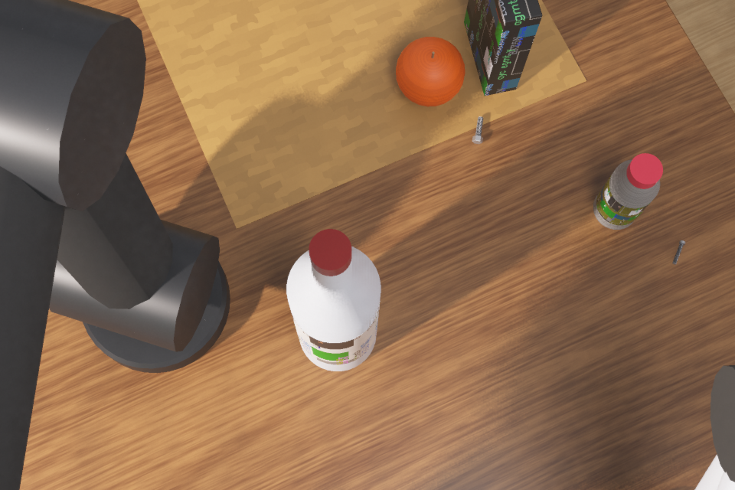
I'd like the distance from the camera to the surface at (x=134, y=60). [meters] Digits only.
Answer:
0.568
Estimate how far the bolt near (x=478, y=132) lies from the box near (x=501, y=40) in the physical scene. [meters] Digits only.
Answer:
0.126
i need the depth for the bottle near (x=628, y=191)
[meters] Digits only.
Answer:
0.947
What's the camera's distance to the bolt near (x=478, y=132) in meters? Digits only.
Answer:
1.053
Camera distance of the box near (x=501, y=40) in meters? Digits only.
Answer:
0.951
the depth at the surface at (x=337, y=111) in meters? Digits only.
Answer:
1.065
